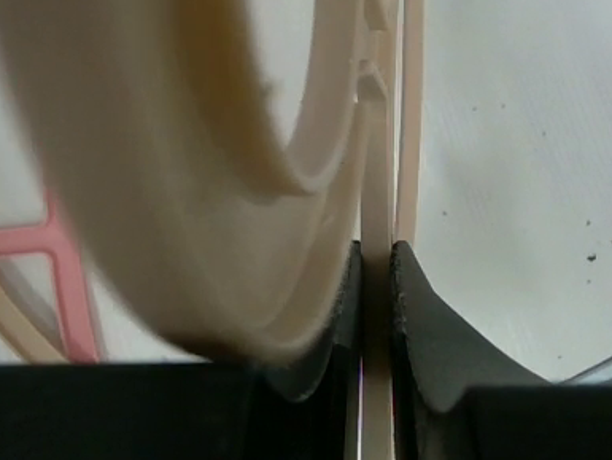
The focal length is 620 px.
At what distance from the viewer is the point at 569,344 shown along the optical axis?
401mm

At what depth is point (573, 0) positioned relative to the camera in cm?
39.3

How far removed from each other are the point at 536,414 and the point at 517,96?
392 millimetres

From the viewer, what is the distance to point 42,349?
0.350 m

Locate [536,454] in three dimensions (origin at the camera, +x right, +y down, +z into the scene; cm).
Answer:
(1.2, 1.1, 3.1)

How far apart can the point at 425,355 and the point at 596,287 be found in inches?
14.44

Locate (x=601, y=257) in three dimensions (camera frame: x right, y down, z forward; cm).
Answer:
(19.9, 1.9, 40.2)

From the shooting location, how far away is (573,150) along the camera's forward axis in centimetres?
39.6

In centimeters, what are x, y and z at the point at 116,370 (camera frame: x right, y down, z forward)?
(-1.1, 0.8, 3.7)

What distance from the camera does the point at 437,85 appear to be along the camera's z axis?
38.3cm

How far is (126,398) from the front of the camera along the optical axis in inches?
1.40

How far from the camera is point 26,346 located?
34.9 centimetres

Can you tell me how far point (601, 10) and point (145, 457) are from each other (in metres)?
0.450

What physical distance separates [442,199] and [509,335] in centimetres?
9.8

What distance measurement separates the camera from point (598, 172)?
15.73 inches

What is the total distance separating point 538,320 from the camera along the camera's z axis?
39.7 cm

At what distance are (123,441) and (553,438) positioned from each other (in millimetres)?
22

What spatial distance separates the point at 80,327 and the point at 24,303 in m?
0.031
